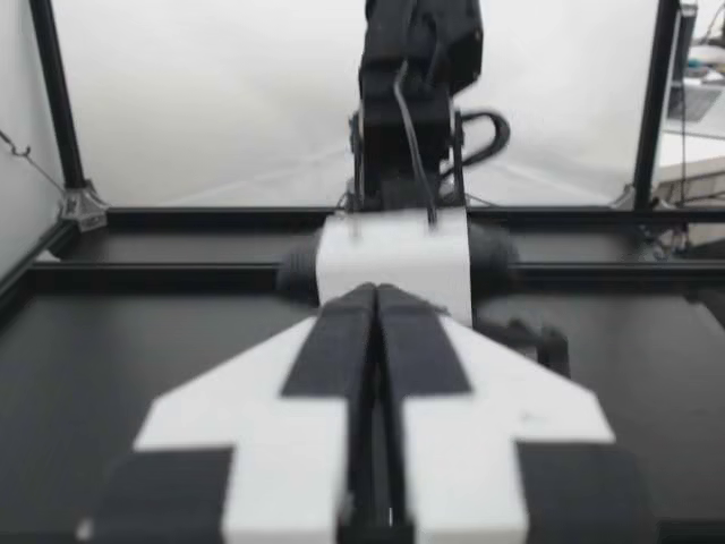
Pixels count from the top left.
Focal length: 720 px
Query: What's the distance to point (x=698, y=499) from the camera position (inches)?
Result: It's roughly 19.4 in from the lens.
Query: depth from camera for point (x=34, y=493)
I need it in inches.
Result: 19.8 in from the camera.
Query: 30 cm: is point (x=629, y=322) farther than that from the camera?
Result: Yep
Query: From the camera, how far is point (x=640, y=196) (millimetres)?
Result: Estimated at 918 mm.
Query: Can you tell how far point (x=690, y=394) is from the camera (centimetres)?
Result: Maybe 59.7 cm.
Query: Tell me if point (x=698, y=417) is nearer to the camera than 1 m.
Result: Yep
